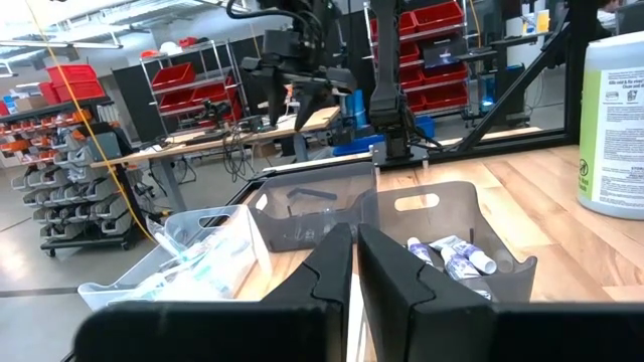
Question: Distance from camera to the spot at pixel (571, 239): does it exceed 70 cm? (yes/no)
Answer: no

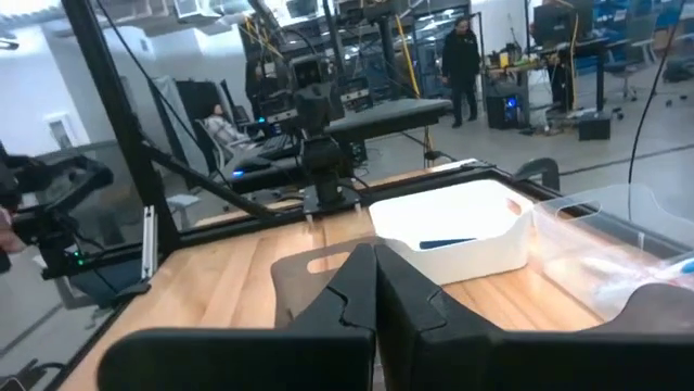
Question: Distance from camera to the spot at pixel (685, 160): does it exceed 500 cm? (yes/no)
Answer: no

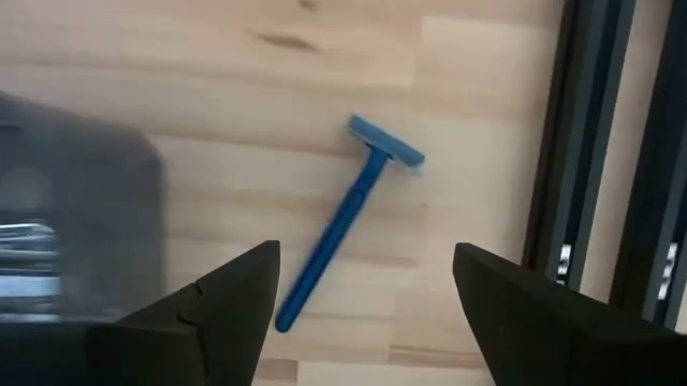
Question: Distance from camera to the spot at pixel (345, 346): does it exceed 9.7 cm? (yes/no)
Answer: yes

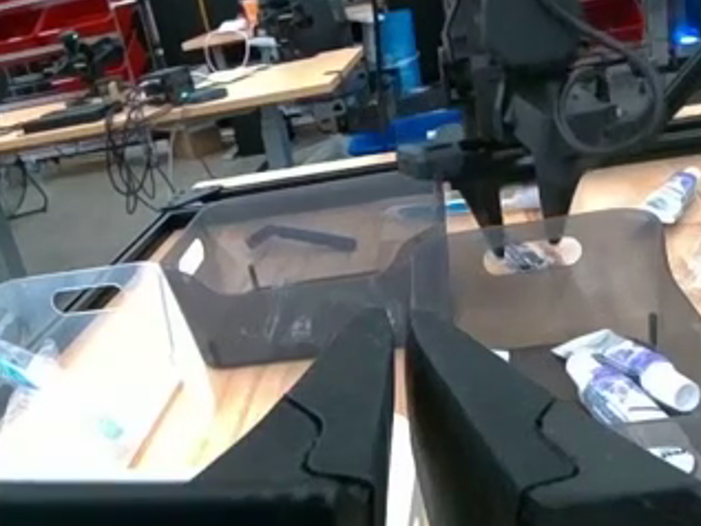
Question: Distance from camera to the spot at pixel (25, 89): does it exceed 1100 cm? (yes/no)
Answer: no

